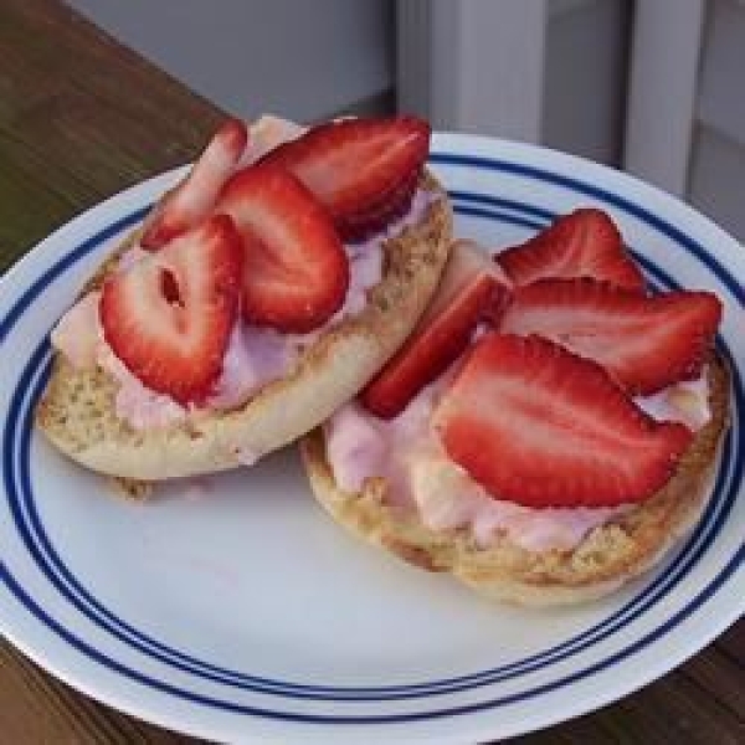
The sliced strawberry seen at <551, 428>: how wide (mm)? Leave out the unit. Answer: 33
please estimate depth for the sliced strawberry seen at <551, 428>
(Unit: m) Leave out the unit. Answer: 0.584
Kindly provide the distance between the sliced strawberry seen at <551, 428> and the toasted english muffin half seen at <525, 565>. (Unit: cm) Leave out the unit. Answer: 3.0
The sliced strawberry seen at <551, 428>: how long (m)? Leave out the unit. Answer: 0.051
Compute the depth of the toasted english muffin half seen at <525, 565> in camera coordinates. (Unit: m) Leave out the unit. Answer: 0.580
